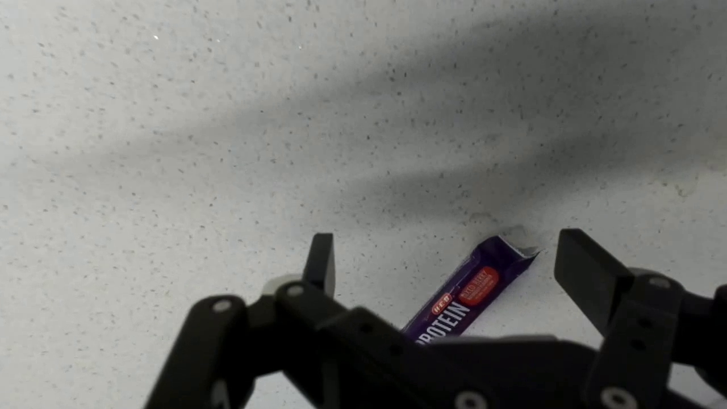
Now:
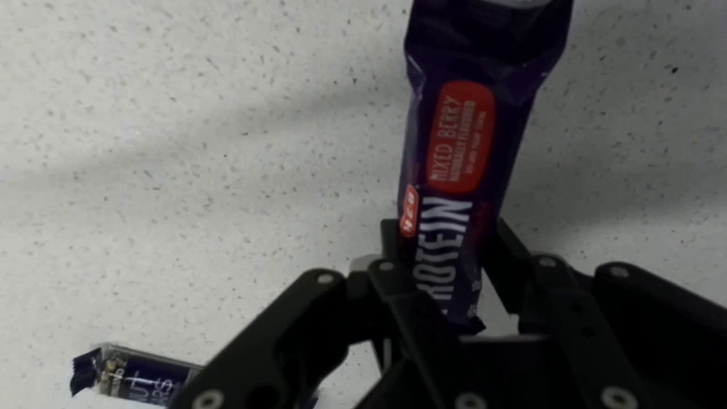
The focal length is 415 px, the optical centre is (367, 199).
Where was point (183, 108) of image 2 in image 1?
hidden
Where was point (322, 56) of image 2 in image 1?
[388, 257]
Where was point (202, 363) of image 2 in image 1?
out of view
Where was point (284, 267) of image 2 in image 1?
hidden
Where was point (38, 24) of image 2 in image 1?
[232, 249]
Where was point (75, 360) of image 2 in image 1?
out of view
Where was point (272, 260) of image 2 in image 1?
hidden
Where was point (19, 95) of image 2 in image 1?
[211, 281]
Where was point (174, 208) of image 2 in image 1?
hidden
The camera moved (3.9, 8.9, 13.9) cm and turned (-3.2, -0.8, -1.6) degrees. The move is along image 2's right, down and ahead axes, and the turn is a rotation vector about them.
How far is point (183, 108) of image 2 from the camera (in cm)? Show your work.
Match in image 1: hidden, so can't triangulate
Depth ≈ 19.2 cm
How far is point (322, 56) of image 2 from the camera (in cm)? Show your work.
Match in image 1: (388, 257)
Lens distortion: small
Without the rotation = (388, 257) rotated by (3.2, 0.8, 1.6) degrees = (392, 234)
Parallax in y = 234 - 56 = 178 px
Pixels from centre = 234 - 199 = 35 px
Depth = (focal length * move down - pixels from centre * move ahead) / parallax = (415 * 8.9 - 35 * 13.9) / 178 = (3693.5 - 486.5) / 178 = 3207 / 178 = 18.0 cm
